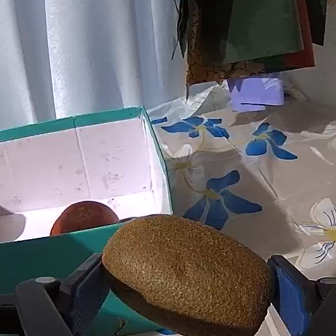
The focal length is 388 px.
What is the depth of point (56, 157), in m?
0.413
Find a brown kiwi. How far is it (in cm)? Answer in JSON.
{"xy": [189, 278], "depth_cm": 11.4}
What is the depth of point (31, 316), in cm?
7.4
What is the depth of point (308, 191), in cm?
42.4
